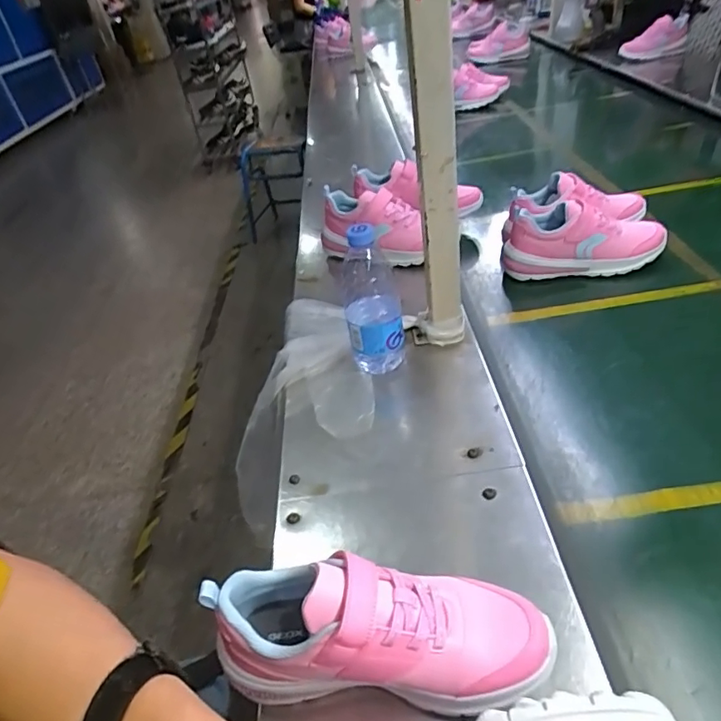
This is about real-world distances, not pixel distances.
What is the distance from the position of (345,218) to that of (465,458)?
537 mm

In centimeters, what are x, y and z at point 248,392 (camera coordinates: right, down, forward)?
(-40.5, 11.6, 190.1)

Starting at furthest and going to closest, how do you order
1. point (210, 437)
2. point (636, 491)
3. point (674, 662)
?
point (210, 437) → point (636, 491) → point (674, 662)

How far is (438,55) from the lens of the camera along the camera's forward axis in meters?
0.527

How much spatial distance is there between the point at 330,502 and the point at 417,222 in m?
0.530

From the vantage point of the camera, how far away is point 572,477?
575 millimetres

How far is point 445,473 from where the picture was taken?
0.572 m

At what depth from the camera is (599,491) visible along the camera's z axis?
1.823ft

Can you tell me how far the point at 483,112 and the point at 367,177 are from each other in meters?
0.898

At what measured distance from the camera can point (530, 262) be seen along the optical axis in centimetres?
89.4

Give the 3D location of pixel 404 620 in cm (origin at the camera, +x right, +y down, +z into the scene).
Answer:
(3.1, 18.1, 36.6)

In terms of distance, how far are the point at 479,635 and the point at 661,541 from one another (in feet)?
0.766

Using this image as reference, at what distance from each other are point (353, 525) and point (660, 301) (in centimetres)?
61.2

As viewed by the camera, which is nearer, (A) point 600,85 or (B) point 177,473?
(B) point 177,473

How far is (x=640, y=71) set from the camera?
2265 mm

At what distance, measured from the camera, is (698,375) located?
78.0 cm

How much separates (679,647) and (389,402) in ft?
1.284

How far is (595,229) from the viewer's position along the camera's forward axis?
2.839ft

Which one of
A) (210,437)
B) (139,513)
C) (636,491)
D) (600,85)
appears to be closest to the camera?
(636,491)

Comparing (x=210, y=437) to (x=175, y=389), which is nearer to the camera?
(x=210, y=437)

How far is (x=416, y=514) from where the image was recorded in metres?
0.549

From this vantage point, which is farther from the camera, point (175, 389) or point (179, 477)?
point (175, 389)

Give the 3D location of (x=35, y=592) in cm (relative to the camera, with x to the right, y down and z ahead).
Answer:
(-18.8, 13.4, 30.2)
